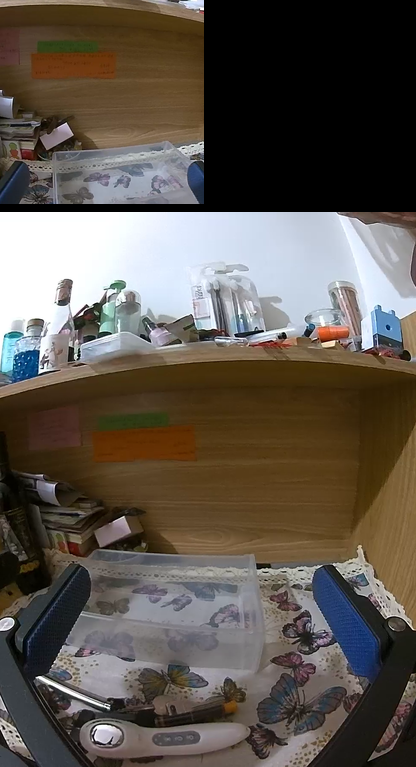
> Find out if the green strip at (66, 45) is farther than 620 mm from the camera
no
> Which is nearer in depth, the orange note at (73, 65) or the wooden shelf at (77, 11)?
the wooden shelf
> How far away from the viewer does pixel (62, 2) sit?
roughly 216 mm
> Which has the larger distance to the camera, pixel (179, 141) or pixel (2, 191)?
pixel (179, 141)
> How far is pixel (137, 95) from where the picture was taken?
roughly 508 mm
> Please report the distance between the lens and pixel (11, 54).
roughly 412 mm
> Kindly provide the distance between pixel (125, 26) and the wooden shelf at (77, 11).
roughly 213 mm
